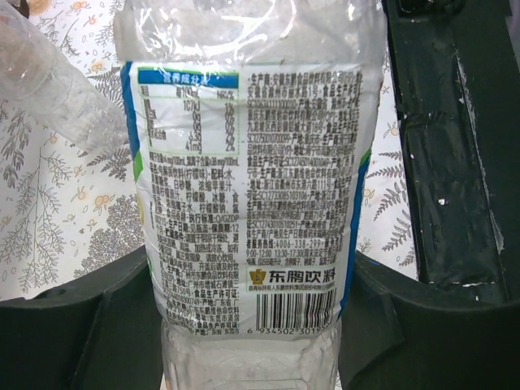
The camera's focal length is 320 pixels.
How long is the printed code from one end to the other?

Approximately 2.0 cm

Tell me how far into the scene the printed code sits, measured from the camera.

Approximately 8.2 cm

